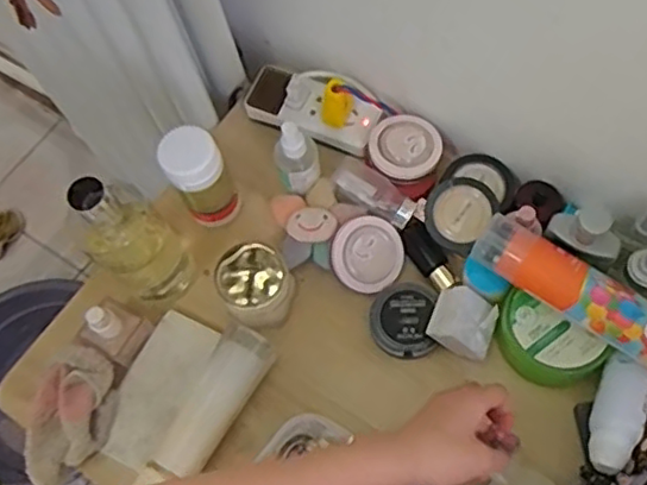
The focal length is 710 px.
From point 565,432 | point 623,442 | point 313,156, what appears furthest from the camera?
point 313,156

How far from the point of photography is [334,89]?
0.700m

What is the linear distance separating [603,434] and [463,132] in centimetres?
32.3

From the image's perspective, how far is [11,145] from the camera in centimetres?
171.6

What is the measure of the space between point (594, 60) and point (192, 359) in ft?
1.500

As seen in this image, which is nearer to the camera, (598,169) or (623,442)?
(623,442)

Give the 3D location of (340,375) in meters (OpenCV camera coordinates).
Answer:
(0.018, 0.123, 0.667)

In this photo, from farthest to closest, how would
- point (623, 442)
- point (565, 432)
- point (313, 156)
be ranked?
point (313, 156)
point (565, 432)
point (623, 442)

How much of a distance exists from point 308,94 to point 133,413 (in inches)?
13.94

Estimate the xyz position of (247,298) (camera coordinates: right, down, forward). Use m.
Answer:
(-0.064, 0.048, 0.628)

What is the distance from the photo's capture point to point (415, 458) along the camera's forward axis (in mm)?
478

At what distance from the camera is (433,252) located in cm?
68.5

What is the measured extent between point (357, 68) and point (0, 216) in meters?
1.163

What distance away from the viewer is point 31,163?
67.15 inches

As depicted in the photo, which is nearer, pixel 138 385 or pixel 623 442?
pixel 623 442

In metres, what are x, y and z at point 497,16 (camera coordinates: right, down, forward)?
(0.155, -0.201, 0.618)

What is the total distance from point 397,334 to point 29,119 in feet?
4.502

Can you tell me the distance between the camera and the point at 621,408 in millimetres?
573

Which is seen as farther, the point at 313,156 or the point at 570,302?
the point at 313,156

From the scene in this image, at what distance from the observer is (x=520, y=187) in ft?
2.265

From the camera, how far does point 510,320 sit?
0.625m

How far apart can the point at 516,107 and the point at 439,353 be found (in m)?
0.248

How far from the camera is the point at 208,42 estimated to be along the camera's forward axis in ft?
2.492
